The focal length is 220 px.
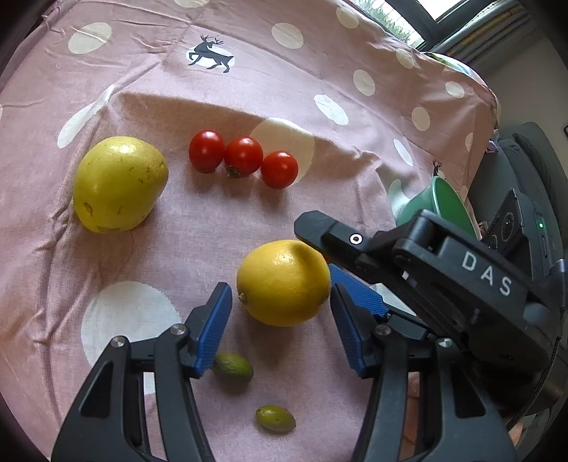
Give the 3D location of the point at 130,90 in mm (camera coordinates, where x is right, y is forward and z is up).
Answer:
(-121, 110, 111)

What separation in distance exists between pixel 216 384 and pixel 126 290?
0.249 ft

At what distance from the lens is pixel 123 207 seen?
0.270 ft

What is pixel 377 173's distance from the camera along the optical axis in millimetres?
222

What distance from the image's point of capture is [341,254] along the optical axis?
0.092m

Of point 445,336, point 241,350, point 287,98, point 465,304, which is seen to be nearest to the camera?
point 465,304

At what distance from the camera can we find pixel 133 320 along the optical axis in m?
0.093

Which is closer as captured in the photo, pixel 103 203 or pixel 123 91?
pixel 103 203

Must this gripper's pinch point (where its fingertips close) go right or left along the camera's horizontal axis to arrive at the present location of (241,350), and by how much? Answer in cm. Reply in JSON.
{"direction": "left", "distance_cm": 2.7}

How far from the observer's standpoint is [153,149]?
10.0 centimetres

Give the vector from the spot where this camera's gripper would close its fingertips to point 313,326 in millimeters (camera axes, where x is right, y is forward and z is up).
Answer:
(21, 18, -34)

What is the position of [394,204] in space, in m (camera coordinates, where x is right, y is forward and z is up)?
(0.144, 0.259, 0.038)

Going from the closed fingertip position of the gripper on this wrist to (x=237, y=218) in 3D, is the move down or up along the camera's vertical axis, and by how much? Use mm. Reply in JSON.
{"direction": "up", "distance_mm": 45}

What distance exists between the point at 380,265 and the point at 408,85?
0.567m

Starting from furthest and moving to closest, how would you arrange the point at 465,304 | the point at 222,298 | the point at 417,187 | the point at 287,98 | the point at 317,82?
1. the point at 417,187
2. the point at 317,82
3. the point at 287,98
4. the point at 222,298
5. the point at 465,304

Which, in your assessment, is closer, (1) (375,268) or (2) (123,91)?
(1) (375,268)

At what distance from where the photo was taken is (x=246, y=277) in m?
0.105

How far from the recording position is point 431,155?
449mm

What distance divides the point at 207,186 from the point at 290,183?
0.220 feet

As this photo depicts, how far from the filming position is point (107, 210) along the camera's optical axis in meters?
0.077

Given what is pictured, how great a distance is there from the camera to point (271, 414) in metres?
0.095

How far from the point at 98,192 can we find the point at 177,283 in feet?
0.230

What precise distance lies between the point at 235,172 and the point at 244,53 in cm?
22.0

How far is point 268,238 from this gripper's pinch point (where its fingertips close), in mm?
44

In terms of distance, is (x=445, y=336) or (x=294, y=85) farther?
(x=294, y=85)

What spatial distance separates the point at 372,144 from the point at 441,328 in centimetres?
30.3

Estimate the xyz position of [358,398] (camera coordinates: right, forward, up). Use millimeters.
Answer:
(59, 130, -133)
